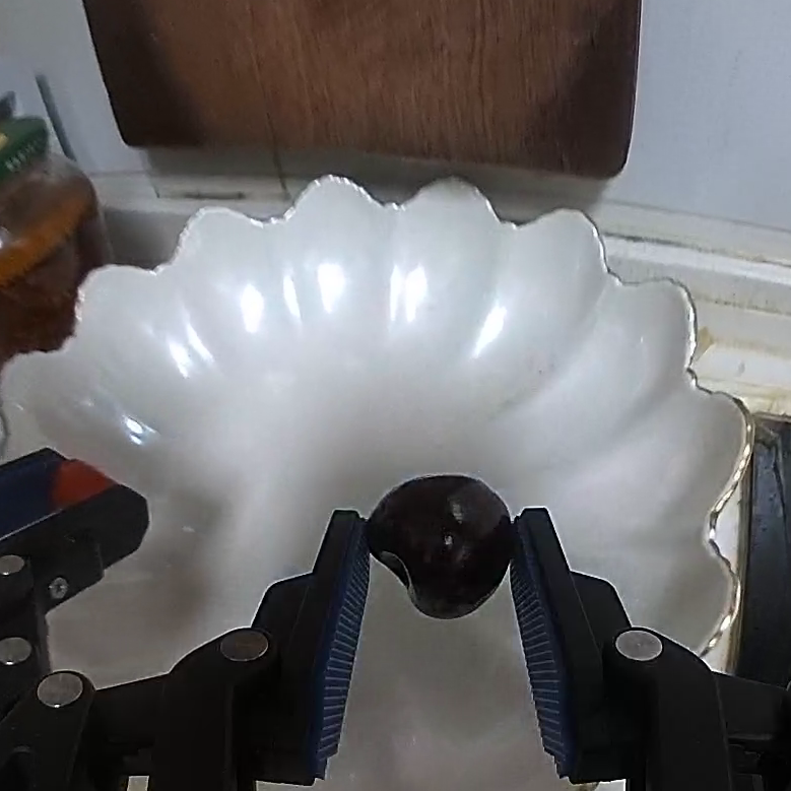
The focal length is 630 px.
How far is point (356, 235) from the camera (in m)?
0.301
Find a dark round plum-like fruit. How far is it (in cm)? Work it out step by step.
Location: (443, 532)
Opposite edges: (401, 484), (491, 593)
Size in pixels = sqrt((491 - 401)**2 + (593 - 484)**2) = 141 px
Actual size ~ 2.7 cm
Distance from the camera = focal length * actual size / size in pixels = 630 * 2.7 / 141 = 12.1 cm
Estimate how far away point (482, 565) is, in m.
0.113
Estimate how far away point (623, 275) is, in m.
0.293
